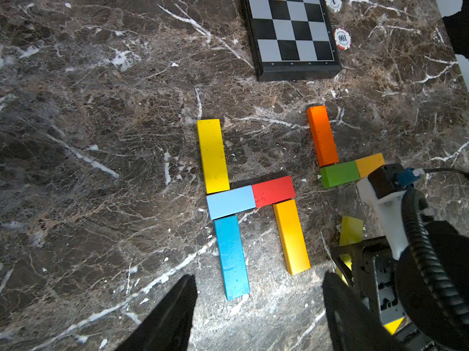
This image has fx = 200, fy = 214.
Edge to edge, the blue block seen at column 231, row 251 spans 29mm.
Side to side, the width of the long yellow block seen at column 293, row 245 is about 32mm.
The camera sees the long yellow block seen at column 293, row 245 at a depth of 268mm.
In this photo, of the red block seen at column 272, row 192 and the red-orange block seen at column 321, row 129, the more distant one is the red-orange block.
From the lens, the blue block seen at column 231, row 251 is about 243mm away.
